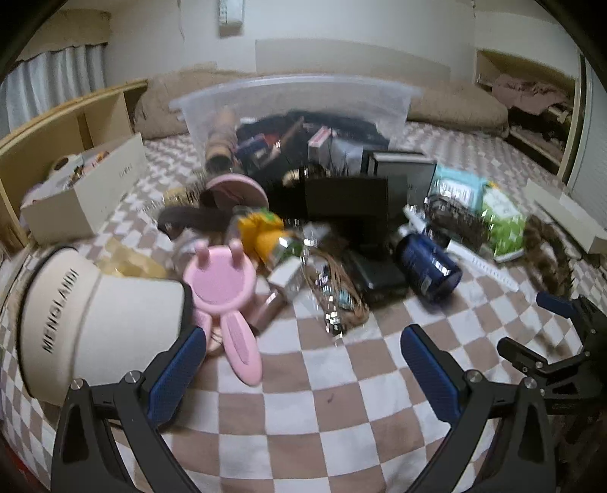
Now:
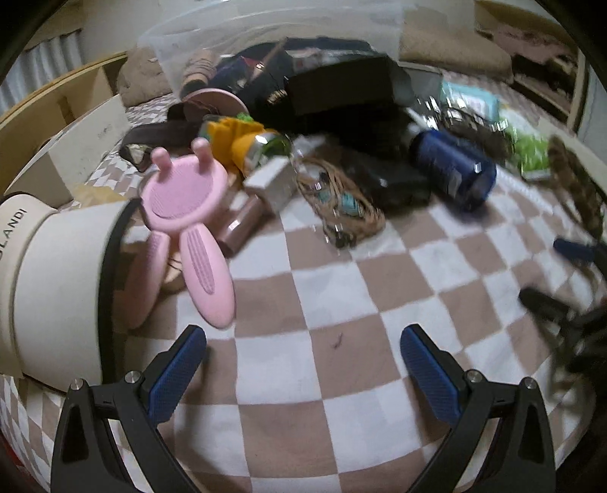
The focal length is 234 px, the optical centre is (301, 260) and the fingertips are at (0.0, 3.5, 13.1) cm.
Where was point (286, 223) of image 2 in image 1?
[297, 311]
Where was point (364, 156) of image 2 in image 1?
[358, 256]
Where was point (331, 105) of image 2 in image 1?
[337, 213]
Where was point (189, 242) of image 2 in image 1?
[228, 325]
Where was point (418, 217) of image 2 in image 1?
[395, 309]
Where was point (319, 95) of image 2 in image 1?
[329, 202]
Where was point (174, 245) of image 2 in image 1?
[215, 323]
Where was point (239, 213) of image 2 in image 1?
[264, 302]
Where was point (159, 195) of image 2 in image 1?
[202, 282]
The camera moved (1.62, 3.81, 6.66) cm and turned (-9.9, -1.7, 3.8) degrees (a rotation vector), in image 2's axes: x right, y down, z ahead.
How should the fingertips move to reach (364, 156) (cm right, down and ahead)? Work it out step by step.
In image 1: (358, 256)
Lens distortion: too large to triangulate
Estimated depth ≈ 17.7 cm
Right of the camera ≈ 5.3 cm
Down from the camera ≈ -8.7 cm
Offset = (right, down, depth) - fingertips = (5.3, -8.7, 17.7) - (0.0, 3.5, 13.1) = (5.3, -12.2, 4.6) cm
Between the fingers? no
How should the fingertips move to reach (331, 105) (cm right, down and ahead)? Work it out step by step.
In image 1: (337, 213)
Lens distortion: too large to triangulate
Estimated depth ≈ 17.1 cm
Right of the camera ≈ 2.6 cm
Down from the camera ≈ -13.5 cm
Offset = (right, down, depth) - fingertips = (2.6, -13.5, 17.1) - (0.0, 3.5, 13.1) = (2.6, -17.0, 4.0) cm
Between the fingers? no
